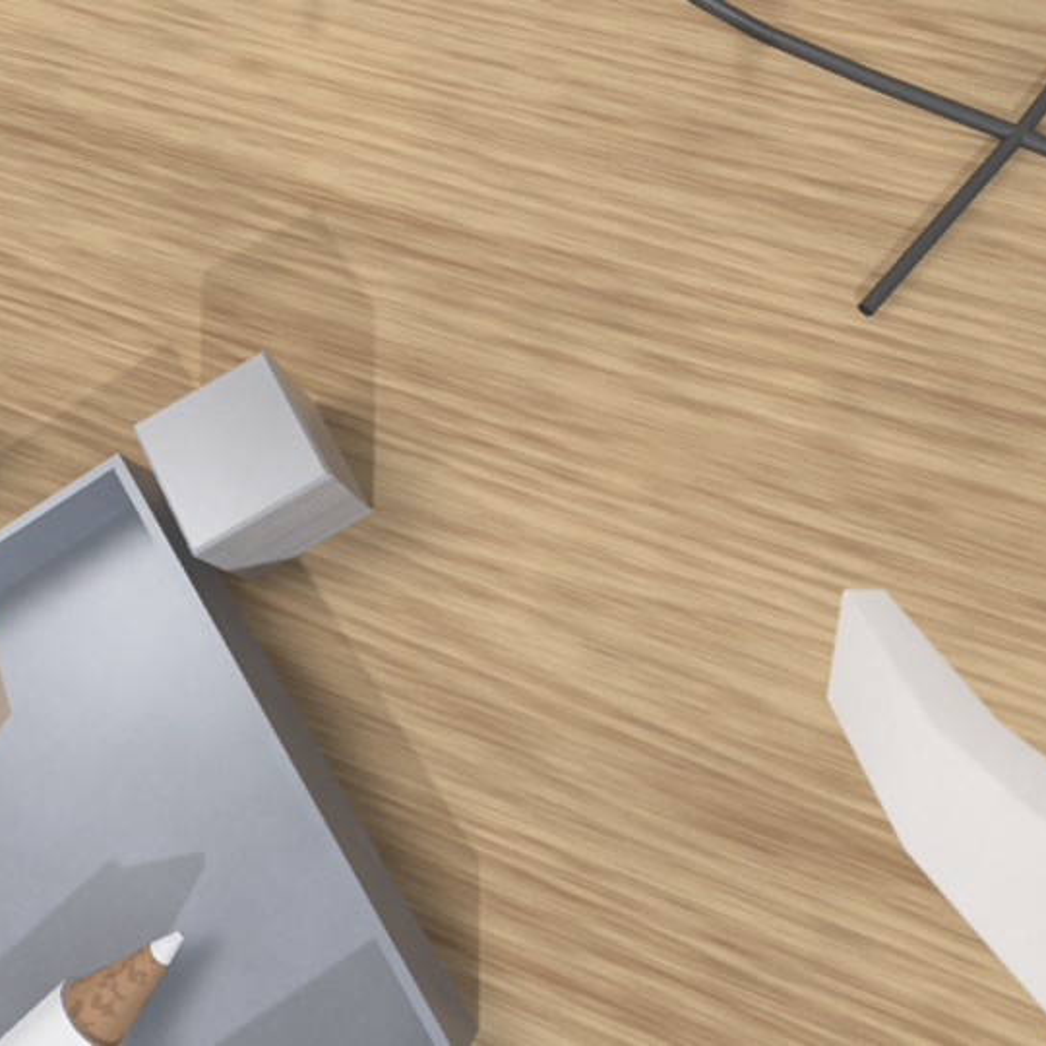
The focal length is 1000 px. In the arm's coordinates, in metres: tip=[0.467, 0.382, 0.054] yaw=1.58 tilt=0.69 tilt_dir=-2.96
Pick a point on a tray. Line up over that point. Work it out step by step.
Tray: at (130, 814)
Going straight down, the gripper lands at: (524, 701)
Error right in the image ≈ -0.089 m
Error up in the image ≈ -0.023 m
Image right, in the arm's axes = (cos(yaw), sin(yaw)) = (cos(1.58), sin(1.58)) = (-0.009, 1.000)
Image up, in the arm's axes = (-sin(yaw), cos(yaw)) = (-1.000, -0.009)
Move = error right × image right + error up × image up = -0.089 × (-0.009, 1.000) + (-0.023) × (-1.000, -0.009) = (0.024, -0.089) m
New position = tip + move = (0.467, 0.382) + (0.024, -0.089) = (0.491, 0.293) m
Distance to move = √(0.024² + (-0.089)²) = 0.092 m
Already lined up (within 0.02 m)? 0.092 ≥ 0.02, so no
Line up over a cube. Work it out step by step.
Cube: at (250, 469)
Going straight down, the gripper lands at: (524, 701)
Error right in the image ≈ -0.053 m
Error up in the image ≈ 0.047 m
Image right, in the arm's axes = (cos(yaw), sin(yaw)) = (cos(1.58), sin(1.58)) = (-0.009, 1.000)
Image up, in the arm's axes = (-sin(yaw), cos(yaw)) = (-1.000, -0.009)
Move = error right × image right + error up × image up = -0.053 × (-0.009, 1.000) + 0.047 × (-1.000, -0.009) = (-0.047, -0.053) m
New position = tip + move = (0.467, 0.382) + (-0.047, -0.053) = (0.420, 0.329) m
Distance to move = √((-0.047)² + (-0.053)²) = 0.071 m
Already lined up (within 0.02 m)? 0.071 ≥ 0.02, so no
